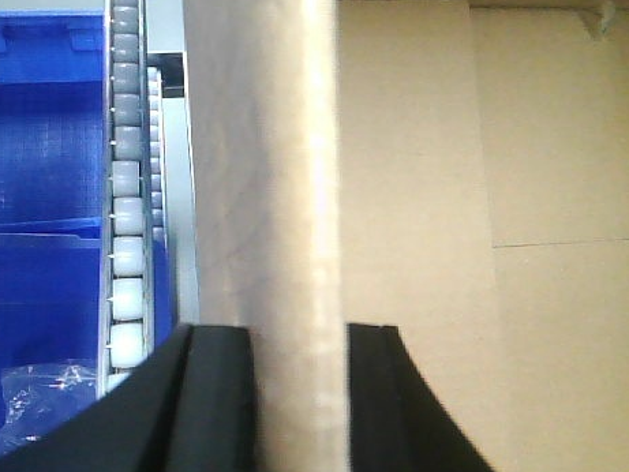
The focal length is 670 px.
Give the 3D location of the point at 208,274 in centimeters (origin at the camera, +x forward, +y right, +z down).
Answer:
(15.7, -2.5, 0.9)

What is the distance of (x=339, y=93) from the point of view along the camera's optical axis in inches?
13.41

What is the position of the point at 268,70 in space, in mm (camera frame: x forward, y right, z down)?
(94, -7, -24)

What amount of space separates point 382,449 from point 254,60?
57mm

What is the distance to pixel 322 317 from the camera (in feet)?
0.29

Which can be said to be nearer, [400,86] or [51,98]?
[400,86]

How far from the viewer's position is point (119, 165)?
0.55m

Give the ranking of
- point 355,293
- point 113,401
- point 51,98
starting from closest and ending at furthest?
point 113,401 → point 355,293 → point 51,98

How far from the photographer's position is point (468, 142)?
14.04 inches

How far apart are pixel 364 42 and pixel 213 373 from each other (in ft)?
0.92

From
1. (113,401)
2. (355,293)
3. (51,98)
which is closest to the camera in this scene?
(113,401)

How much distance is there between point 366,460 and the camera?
82 mm

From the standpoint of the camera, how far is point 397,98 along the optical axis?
1.139 ft

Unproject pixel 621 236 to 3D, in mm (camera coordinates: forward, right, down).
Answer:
(380, 167, 0)

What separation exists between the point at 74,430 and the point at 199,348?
27mm

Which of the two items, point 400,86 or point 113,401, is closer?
point 113,401

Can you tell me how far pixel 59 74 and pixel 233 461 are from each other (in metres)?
1.04

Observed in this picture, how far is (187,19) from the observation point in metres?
0.18

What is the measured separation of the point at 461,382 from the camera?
0.34 metres

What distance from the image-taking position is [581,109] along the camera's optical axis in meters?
0.38

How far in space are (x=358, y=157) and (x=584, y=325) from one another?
0.494 ft

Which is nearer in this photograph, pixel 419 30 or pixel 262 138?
pixel 262 138

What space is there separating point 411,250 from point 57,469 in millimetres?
284
